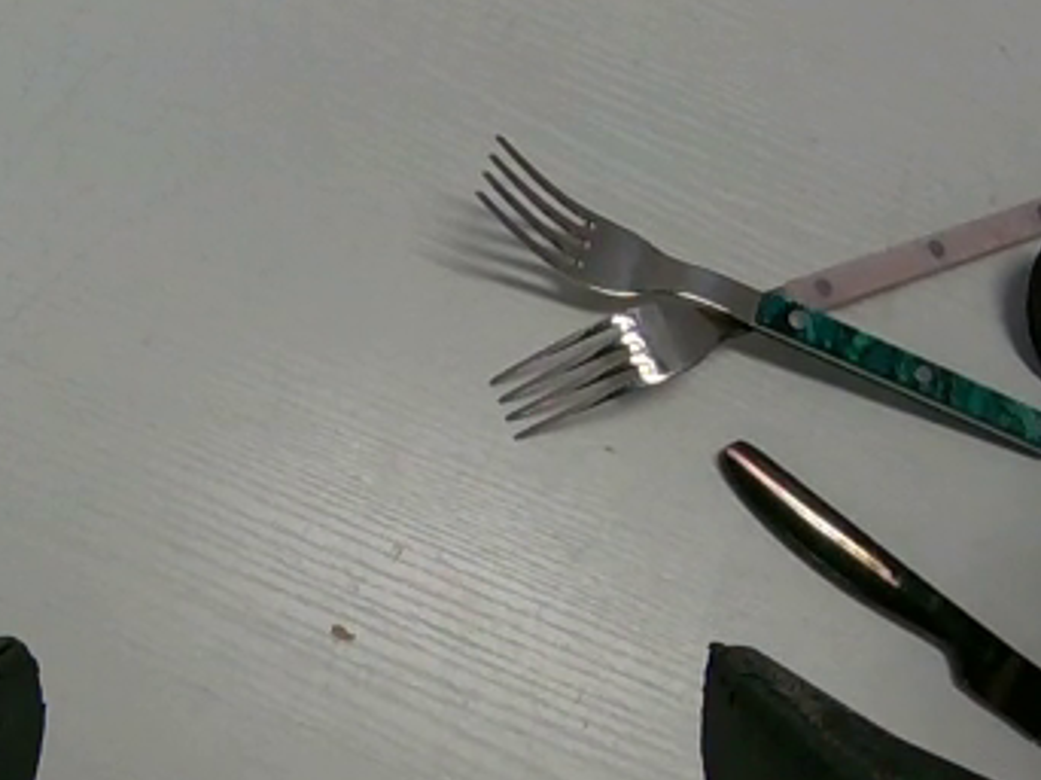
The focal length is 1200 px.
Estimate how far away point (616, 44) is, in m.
0.404
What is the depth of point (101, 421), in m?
0.355
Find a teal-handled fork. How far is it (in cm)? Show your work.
Pixel: (592, 248)
Edges: (485, 182), (985, 434)
Size in pixels = √((985 − 485)² + (434 − 182)²) = 560 px
Physical size ≈ 18.4 cm
Distance from the camera = focal length × physical size ÷ size in pixels = 1200 × 18.4 ÷ 560 = 39.4 cm
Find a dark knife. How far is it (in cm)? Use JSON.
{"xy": [990, 671], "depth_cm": 37.0}
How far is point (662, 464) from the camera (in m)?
0.375
